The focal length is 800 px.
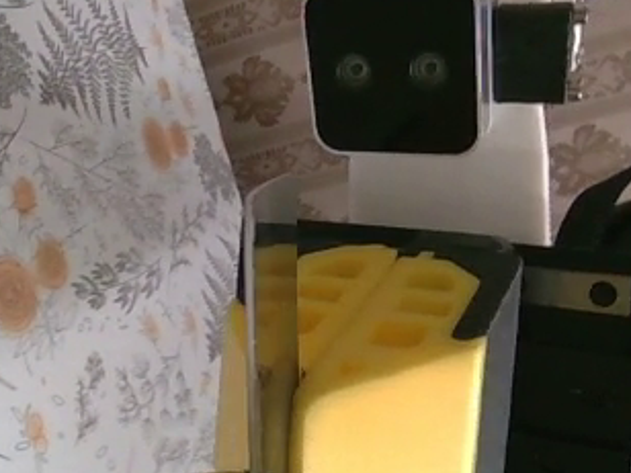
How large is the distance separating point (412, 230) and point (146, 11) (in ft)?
1.549

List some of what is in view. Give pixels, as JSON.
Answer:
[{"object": "upright grey card", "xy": [253, 349]}]

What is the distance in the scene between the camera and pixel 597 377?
184 mm

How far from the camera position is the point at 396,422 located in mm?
128

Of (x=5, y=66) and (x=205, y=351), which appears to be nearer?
(x=5, y=66)

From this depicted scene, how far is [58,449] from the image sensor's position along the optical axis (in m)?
0.390

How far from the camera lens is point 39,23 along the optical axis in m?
0.456

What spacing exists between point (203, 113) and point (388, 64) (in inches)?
19.61

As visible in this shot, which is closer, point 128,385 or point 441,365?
point 441,365

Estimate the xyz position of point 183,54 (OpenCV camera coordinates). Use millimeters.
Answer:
(-110, -152, 655)

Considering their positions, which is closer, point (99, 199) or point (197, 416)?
point (99, 199)

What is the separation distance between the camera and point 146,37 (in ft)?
1.951

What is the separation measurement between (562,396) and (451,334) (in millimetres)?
60

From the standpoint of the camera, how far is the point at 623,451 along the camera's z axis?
0.180m

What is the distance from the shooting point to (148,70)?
586mm

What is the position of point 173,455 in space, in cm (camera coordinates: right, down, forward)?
(-9.0, 13.8, 49.8)

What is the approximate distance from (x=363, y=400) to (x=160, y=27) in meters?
0.550

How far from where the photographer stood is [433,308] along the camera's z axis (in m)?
0.151
